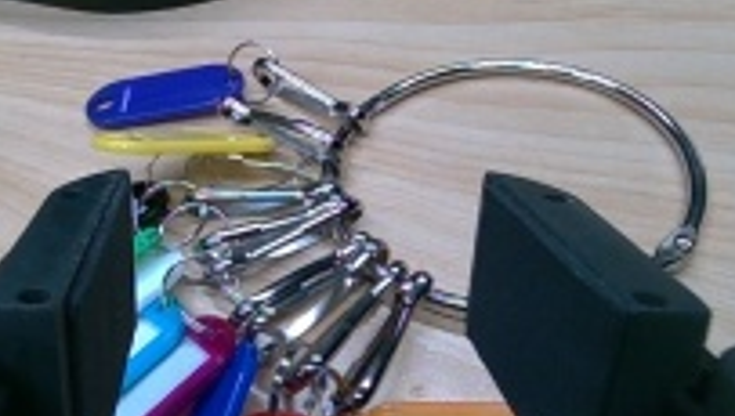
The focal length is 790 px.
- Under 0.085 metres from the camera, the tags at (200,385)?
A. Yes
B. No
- B. No
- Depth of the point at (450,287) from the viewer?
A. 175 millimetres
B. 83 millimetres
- A. 175 millimetres
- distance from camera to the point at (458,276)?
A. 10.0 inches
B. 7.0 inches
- B. 7.0 inches
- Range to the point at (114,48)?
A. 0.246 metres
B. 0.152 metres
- A. 0.246 metres
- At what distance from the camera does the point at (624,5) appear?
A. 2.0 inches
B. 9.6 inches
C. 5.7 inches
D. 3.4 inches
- B. 9.6 inches
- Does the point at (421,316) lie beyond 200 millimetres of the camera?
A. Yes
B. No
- B. No
